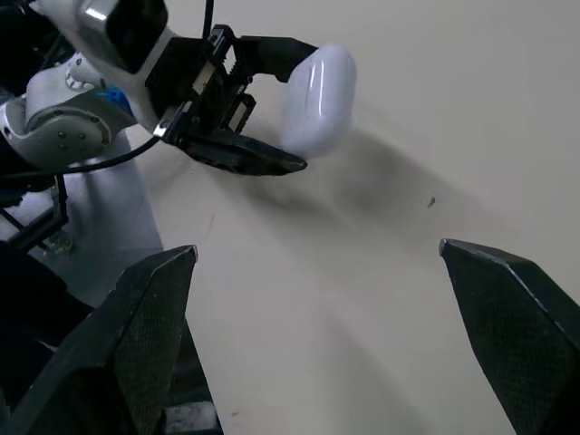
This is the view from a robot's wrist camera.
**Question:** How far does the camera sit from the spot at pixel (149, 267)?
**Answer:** 7.8 cm.

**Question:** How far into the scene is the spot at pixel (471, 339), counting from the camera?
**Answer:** 8.9 cm.

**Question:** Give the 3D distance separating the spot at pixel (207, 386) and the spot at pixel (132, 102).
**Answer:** 18.3 cm.

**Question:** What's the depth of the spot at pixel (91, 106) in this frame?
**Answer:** 25.4 cm.

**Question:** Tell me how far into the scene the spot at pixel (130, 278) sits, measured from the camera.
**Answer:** 7.4 cm.

